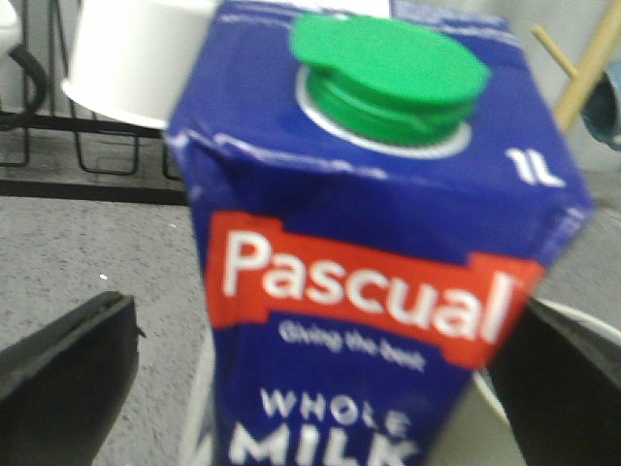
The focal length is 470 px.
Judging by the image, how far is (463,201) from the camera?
68 mm

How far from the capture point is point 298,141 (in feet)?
0.226

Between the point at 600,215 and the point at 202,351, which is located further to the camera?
the point at 600,215

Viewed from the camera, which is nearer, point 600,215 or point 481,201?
point 481,201

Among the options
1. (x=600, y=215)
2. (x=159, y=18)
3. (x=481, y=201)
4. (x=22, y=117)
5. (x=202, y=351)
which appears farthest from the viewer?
(x=600, y=215)

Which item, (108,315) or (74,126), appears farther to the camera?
(74,126)

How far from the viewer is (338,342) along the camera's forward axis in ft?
0.257

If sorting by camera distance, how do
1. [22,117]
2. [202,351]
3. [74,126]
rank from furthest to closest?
[74,126]
[22,117]
[202,351]

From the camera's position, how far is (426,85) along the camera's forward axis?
0.229 feet

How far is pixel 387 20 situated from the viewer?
0.084m

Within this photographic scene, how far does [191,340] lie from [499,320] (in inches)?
9.00

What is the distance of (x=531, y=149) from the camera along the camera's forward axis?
7.5cm

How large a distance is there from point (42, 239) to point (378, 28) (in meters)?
0.314

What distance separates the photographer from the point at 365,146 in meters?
0.070

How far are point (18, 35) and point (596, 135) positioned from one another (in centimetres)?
47.2

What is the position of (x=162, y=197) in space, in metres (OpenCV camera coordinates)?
(-0.121, -0.011, 0.388)

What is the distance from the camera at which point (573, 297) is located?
379mm

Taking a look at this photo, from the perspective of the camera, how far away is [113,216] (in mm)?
360

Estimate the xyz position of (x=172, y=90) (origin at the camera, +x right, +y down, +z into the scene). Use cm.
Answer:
(-9.3, -8.0, 31.9)

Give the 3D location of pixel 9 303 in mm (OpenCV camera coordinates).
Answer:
(-172, 52, 273)

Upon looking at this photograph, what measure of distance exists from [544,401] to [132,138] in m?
0.449

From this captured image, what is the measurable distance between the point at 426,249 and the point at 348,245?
12 mm

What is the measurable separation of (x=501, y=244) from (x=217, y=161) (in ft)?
0.141
